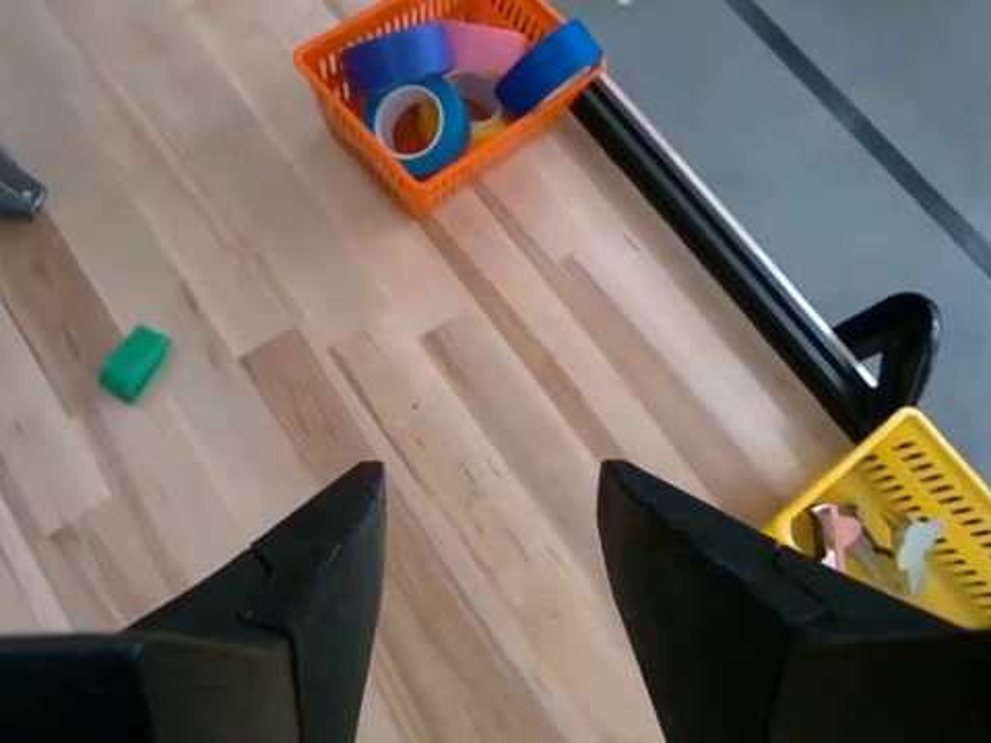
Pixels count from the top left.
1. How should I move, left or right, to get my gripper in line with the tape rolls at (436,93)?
Left
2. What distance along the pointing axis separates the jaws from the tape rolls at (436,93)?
30.9 cm
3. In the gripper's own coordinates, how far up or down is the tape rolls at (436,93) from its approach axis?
Up 7.0 cm
